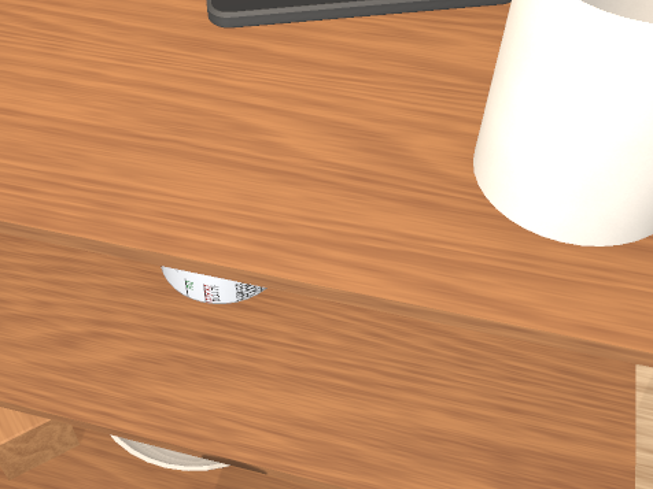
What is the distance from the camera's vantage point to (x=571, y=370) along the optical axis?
0.44 meters

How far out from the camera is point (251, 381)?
1.407ft

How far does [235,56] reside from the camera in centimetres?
36.3

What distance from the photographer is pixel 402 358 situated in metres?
0.44

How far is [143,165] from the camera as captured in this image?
0.32m

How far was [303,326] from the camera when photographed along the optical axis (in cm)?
45.4

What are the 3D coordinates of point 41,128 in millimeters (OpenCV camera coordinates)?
(-116, -48, 328)

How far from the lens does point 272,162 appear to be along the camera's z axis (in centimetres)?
31.9

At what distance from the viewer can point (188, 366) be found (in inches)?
17.05

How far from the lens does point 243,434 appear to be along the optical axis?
16.05 inches
